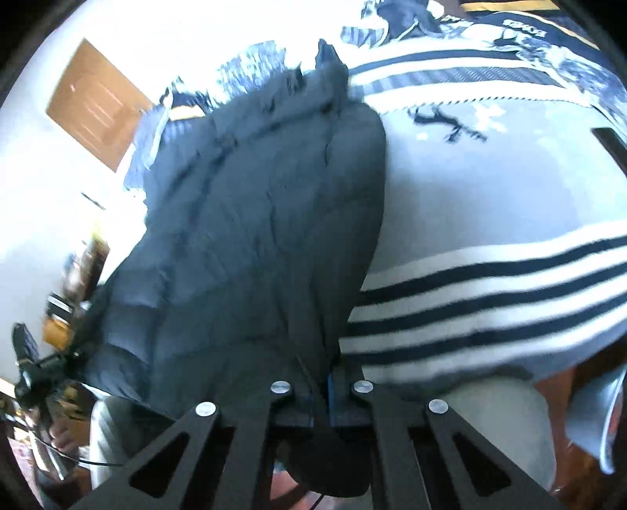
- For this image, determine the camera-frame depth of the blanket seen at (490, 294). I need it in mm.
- Approximately 130mm.
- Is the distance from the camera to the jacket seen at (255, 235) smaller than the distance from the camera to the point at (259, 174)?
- Yes
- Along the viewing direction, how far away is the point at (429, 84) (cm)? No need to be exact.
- Around 26cm.
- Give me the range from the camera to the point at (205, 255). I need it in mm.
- Somewhere near 237mm.
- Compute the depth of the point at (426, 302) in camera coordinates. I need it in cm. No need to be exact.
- 15cm from the camera.
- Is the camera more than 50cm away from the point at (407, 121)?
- No
